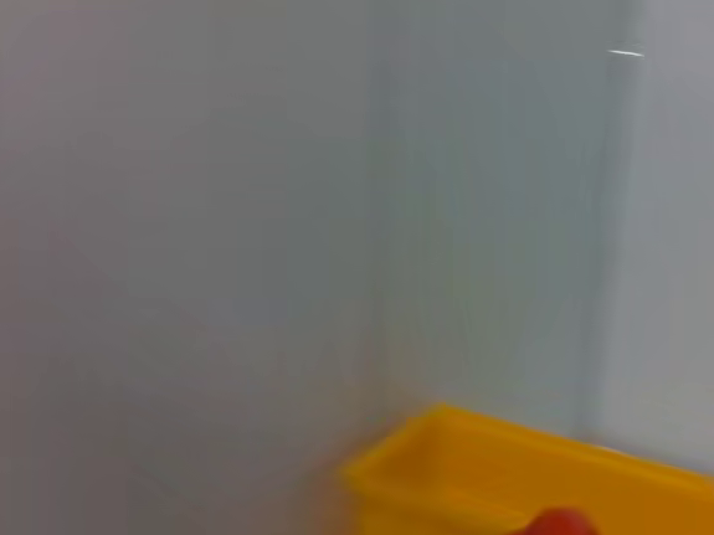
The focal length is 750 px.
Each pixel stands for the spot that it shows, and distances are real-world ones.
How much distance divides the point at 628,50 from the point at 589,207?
0.518ft

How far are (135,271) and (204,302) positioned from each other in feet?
0.139

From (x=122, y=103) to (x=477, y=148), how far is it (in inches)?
11.80

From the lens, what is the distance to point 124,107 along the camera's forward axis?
303 mm

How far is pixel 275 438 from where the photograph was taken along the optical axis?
0.412m

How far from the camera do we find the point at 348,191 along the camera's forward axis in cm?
42.7

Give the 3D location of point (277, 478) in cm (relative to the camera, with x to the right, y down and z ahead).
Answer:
(-4.4, 11.8, 42.0)

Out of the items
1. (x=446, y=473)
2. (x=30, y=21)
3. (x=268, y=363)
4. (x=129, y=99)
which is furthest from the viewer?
(x=446, y=473)

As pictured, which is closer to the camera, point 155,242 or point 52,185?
point 52,185

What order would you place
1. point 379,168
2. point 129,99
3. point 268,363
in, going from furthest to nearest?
point 379,168, point 268,363, point 129,99

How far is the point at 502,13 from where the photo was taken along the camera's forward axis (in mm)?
541

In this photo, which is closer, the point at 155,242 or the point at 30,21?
the point at 30,21

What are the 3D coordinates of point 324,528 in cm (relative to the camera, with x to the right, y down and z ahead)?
(-2.0, 16.1, 46.4)

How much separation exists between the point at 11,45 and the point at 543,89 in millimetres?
446

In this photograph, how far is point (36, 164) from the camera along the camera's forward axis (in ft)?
0.910

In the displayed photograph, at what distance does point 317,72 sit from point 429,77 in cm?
10.9

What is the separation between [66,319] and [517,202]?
1.320 ft

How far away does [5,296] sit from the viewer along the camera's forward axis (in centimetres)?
27.7

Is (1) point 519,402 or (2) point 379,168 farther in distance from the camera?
(1) point 519,402

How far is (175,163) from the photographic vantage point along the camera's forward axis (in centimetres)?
32.7

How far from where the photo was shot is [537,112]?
0.612 meters

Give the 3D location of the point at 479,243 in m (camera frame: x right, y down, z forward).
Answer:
(0.092, -0.018, 0.569)

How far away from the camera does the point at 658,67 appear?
0.732 m
